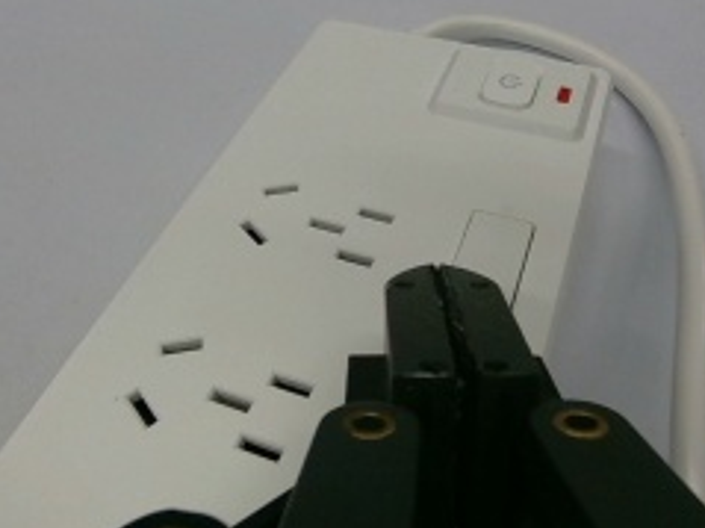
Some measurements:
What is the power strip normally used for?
It is used to plug several electrical devices into a single wall outlet.
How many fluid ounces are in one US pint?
There are 16 US fluid ounces in one US pint.
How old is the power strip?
I can't tell its age from a photo.
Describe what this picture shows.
A black gripper is held over a white power strip with slotted sockets, a power button, a small red part and a white cable, all on a plain pale surface.
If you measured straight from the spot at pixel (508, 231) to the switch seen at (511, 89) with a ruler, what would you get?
Around 5 cm
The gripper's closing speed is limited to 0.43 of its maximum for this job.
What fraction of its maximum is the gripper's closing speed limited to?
0.43 of its maximum
